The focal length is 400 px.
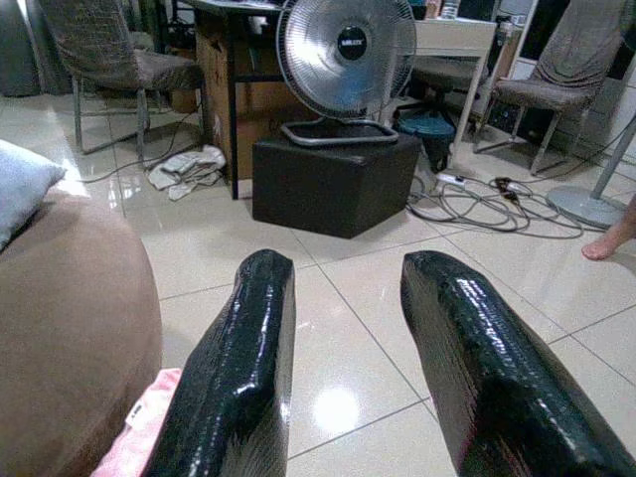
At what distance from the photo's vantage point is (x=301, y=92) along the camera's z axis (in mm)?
1311

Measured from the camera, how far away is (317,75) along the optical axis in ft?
4.270

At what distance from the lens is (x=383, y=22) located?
4.197 ft

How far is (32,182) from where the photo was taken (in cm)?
68.9

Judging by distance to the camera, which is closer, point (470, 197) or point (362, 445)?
point (362, 445)

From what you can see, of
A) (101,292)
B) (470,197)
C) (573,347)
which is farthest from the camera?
(470,197)

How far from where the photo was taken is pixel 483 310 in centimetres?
6.8

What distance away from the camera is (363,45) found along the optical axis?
1249 mm

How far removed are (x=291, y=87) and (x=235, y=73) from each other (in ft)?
0.785

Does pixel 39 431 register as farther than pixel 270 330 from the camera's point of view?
Yes

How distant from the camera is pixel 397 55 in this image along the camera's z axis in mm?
1318

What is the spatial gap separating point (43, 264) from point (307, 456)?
0.591m

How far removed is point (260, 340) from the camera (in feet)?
0.214

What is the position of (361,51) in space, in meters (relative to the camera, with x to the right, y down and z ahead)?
(0.133, -0.568, 1.258)

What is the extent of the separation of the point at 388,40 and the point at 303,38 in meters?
0.270

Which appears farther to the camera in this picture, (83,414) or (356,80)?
(356,80)

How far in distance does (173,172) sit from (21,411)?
132.1cm

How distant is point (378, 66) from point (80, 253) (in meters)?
1.053

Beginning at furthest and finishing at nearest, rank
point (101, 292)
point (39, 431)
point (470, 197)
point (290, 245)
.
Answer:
point (470, 197) → point (290, 245) → point (101, 292) → point (39, 431)

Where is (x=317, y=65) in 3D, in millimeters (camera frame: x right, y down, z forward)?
(-2, -539, 1293)

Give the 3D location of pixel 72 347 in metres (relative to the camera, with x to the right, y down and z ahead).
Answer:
(-0.310, 0.142, 0.511)

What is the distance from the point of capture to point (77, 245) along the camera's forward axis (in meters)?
0.666

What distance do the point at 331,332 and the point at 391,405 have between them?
0.791 ft
